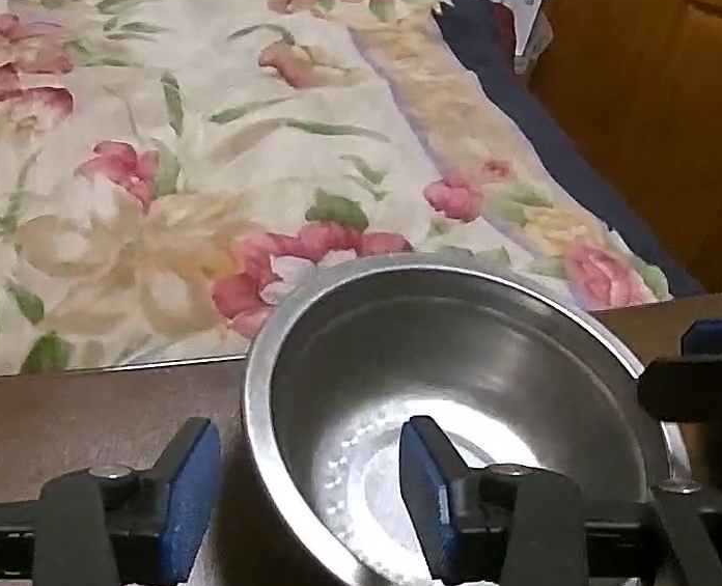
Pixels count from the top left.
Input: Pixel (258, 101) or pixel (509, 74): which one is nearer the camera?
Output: Pixel (258, 101)
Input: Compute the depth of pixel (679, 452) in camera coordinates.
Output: 8.2 in
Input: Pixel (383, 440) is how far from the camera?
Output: 8.7 in
